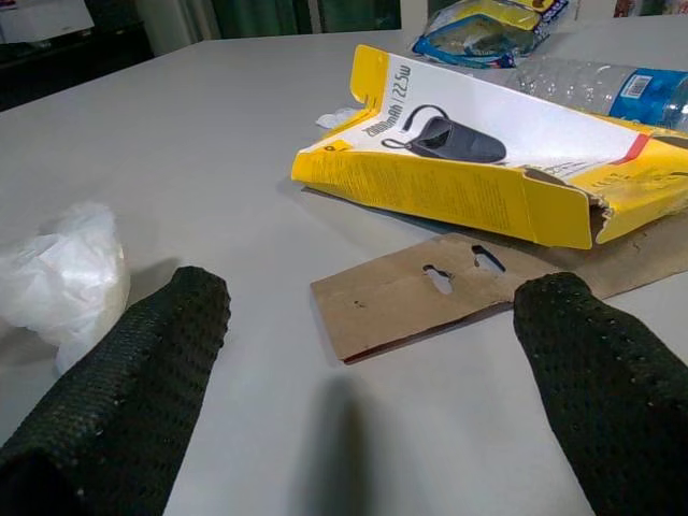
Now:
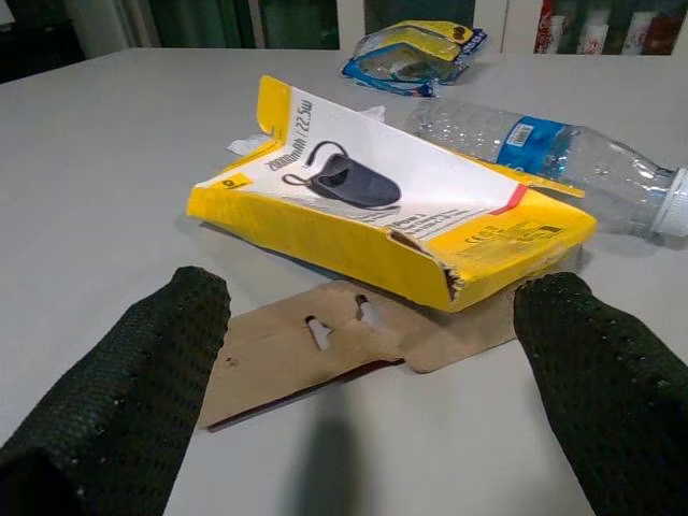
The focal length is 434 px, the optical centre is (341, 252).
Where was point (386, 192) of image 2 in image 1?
[490, 151]
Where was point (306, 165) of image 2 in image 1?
[403, 130]
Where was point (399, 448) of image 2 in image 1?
hidden
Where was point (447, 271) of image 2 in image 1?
[595, 201]
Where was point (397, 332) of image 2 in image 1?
[521, 277]
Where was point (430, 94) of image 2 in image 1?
[511, 64]
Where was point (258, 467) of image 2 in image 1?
[403, 392]
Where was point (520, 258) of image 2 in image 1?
[662, 196]
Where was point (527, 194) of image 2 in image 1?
[648, 144]
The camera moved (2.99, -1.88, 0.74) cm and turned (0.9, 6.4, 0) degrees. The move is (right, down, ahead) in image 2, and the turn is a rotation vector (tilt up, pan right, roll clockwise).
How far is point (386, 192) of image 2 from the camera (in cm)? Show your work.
Match in image 1: (490, 151)
Lens distortion: small
Corrected for the turn = (490, 151) rotated by (-0.9, -6.4, 0) degrees = (437, 161)
Shift in x = 437 - 386 = 51 px
Pixels from centre = 437 - 341 = 96 px
Depth = (focal length * move right - pixels from centre * move ahead) / shift = (434 * 2.99 - 96 * 0.74) / 51 = (1297.66 - 71.04) / 51 = 1226.62 / 51 = 24.1 cm
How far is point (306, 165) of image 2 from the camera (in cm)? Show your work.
Match in image 1: (403, 130)
Lens distortion: small
Corrected for the turn = (403, 130) rotated by (-0.9, -6.4, 0) degrees = (354, 138)
Shift in x = 354 - 306 = 48 px
Pixels from centre = 354 - 341 = 13 px
Depth = (focal length * move right - pixels from centre * move ahead) / shift = (434 * 2.99 - 13 * 0.74) / 48 = (1297.66 - 9.62) / 48 = 1288.04 / 48 = 26.8 cm
